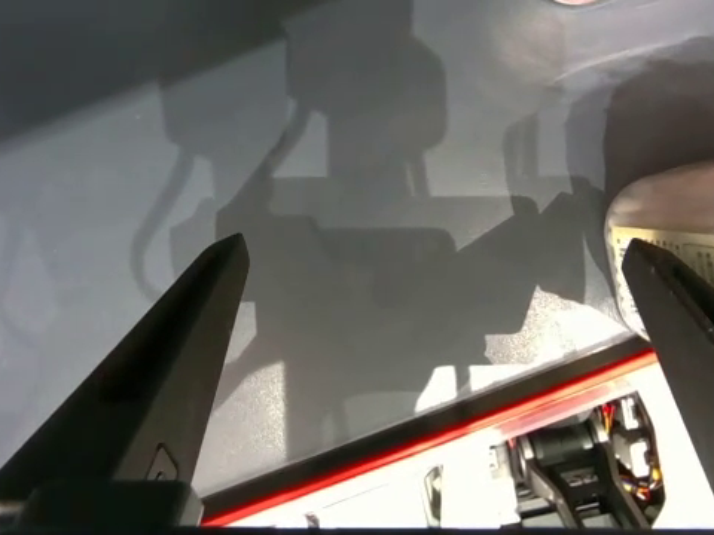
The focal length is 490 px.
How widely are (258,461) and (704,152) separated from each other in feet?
0.590

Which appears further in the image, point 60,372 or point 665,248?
point 60,372

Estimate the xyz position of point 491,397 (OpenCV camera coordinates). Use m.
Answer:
(0.046, 0.045, 0.162)

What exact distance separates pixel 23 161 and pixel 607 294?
0.196m

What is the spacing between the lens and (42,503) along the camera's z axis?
0.208ft

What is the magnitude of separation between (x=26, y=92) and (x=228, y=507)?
149 mm

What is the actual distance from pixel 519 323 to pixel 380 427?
5.8 cm

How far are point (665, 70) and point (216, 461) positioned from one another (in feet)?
0.637

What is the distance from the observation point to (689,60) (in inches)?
5.73

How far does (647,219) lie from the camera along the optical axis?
128 mm

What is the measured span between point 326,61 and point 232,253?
0.071 metres

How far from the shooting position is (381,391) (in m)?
0.159

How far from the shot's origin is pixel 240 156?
15.8cm

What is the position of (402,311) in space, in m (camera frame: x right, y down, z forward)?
(0.015, 0.014, 0.158)

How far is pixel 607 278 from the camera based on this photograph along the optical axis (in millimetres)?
157

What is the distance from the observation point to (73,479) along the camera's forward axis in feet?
0.216

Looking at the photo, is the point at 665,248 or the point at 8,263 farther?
the point at 8,263

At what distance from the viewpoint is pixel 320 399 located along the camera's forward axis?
161 mm

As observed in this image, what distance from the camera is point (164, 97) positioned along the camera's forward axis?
0.158m

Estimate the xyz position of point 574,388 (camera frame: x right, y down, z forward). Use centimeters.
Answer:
(7.3, 4.1, 15.7)
